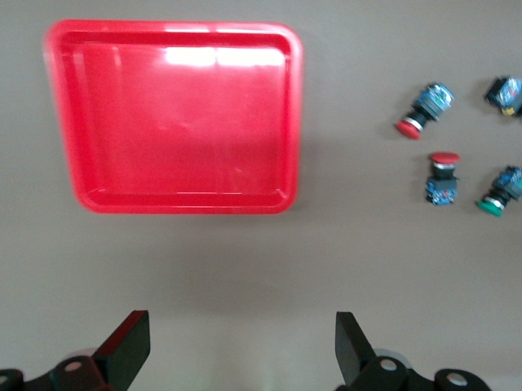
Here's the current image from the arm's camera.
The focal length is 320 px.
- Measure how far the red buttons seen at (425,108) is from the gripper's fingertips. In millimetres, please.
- About 414mm.
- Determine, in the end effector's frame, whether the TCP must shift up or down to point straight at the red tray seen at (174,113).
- Up.
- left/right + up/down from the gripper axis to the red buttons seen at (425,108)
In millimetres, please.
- 239mm to the right; 165mm up.
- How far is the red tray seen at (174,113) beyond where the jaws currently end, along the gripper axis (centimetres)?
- About 31cm.
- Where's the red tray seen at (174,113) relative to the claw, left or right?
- Left.
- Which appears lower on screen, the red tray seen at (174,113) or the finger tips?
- The finger tips.
